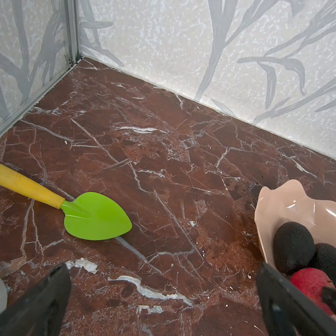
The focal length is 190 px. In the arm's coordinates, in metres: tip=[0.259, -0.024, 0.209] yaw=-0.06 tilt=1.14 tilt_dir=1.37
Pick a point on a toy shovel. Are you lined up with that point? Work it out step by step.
Toy shovel: pixel (95, 216)
Going straight down, the gripper lands at: (117, 305)
Offset right in the picture ≈ -0.050 m
Offset up in the picture ≈ 0.108 m
Picture right, in the arm's axes = (cos(yaw), sin(yaw)) = (cos(-0.06), sin(-0.06)) = (0.998, -0.060)
Picture up, in the arm's axes = (-sin(yaw), cos(yaw)) = (0.060, 0.998)
Move = offset right × picture right + offset up × picture up = -0.050 × (0.998, -0.060) + 0.108 × (0.060, 0.998) = (-0.043, 0.111) m
Goal = tip + move = (0.259, -0.024) + (-0.043, 0.111) = (0.216, 0.087) m
Distance to move = √((-0.043)² + 0.111²) = 0.119 m
Lined up (within 0.02 m)? 0.119 ≥ 0.02, so no
